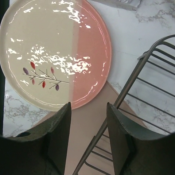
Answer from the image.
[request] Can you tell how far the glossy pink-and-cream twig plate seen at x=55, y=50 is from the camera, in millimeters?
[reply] 255 millimeters
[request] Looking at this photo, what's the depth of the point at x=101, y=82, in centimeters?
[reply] 25.2 centimeters
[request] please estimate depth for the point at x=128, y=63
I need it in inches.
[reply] 9.7 inches
